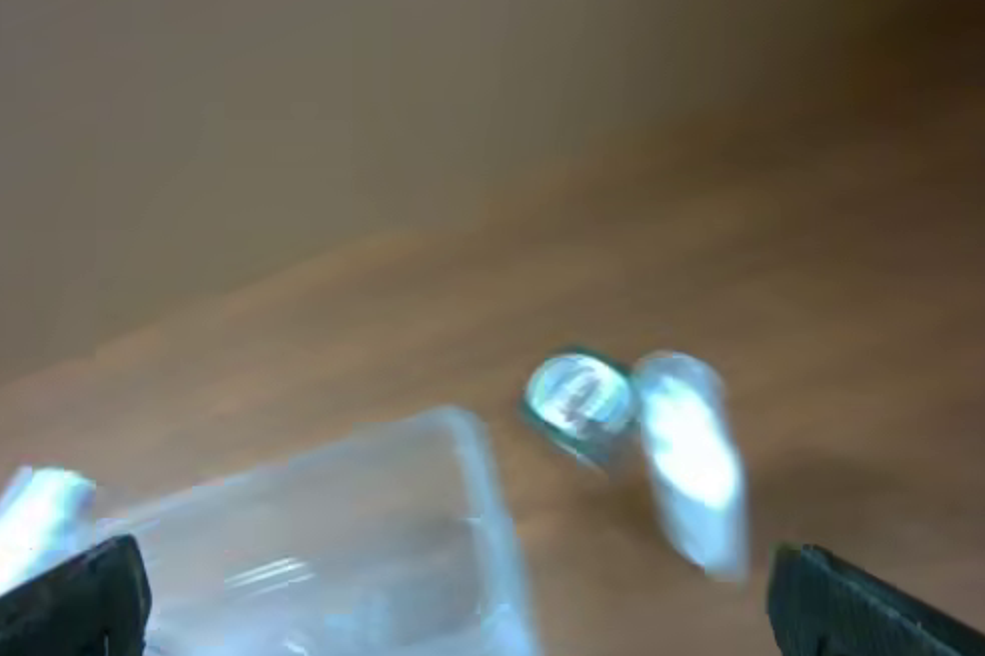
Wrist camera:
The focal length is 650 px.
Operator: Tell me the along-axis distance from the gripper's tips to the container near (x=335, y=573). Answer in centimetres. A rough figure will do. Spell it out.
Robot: Twenty-five centimetres.
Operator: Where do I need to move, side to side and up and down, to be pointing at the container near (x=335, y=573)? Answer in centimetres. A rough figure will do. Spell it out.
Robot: Left by nine centimetres, down by twenty-five centimetres.
